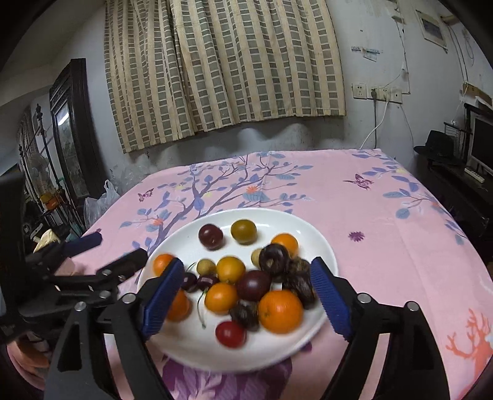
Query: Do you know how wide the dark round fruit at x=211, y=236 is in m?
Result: 0.04 metres
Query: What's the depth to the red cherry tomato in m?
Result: 0.15 metres
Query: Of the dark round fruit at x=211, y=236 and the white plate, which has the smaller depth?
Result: The white plate
